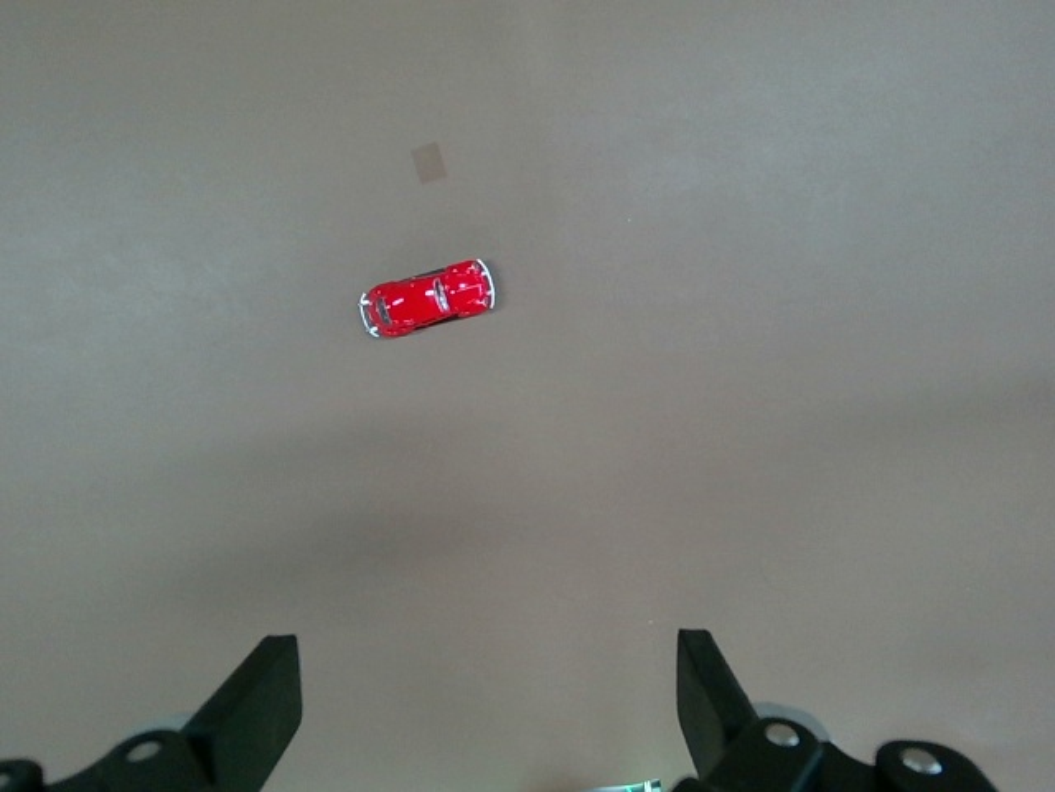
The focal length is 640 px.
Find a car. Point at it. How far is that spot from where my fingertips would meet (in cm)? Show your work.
Where the fingertips would meet: at (492, 644), depth ≈ 16.4 cm
Car: at (429, 301), depth ≈ 55.0 cm
Ahead = object depth - fingertip depth = 55.0 - 16.4 = 38.6 cm
Right of the fingertips ≈ -7.8 cm
Down from the fingertips ≈ -15.0 cm
Total distance = √(ahead² + right² + down²) = √(38.6² + (-7.8)² + (-15.0)²) = 42.1 cm
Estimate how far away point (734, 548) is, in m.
0.61
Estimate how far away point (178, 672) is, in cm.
63.8
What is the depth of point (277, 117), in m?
0.54
